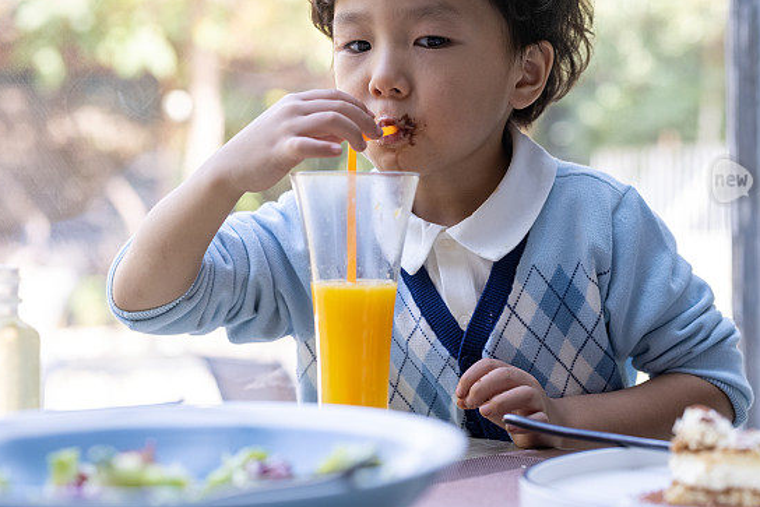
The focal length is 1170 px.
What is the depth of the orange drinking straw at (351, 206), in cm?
90.0
